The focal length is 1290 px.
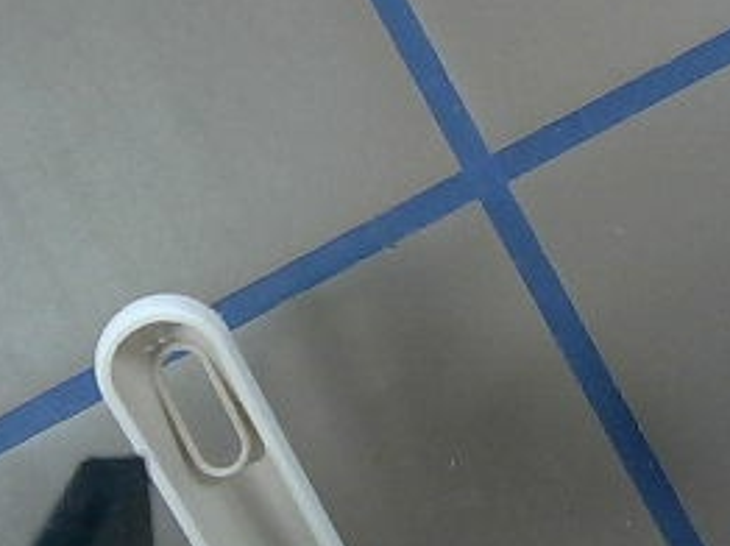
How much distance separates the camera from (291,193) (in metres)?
0.380

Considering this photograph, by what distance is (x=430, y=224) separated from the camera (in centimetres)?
38.1

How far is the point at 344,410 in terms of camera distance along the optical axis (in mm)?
380

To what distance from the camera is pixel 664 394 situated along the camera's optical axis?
0.381 meters

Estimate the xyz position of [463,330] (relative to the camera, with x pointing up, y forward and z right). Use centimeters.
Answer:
(-1.7, 38.1, 2.9)

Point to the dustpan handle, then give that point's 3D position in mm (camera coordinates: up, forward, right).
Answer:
[229, 505], at (-67, 380, -39)

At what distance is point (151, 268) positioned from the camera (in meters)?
0.379

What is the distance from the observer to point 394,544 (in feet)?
1.248

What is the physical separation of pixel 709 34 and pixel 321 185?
0.126 metres

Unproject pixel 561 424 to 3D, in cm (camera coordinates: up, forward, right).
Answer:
(-4.5, 38.1, 5.8)

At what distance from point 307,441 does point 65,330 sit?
77 mm

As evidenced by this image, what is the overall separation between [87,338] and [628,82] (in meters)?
0.176

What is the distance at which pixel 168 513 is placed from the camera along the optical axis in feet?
1.247

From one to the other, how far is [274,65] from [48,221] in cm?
7.9

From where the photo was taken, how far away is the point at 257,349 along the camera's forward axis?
380 millimetres
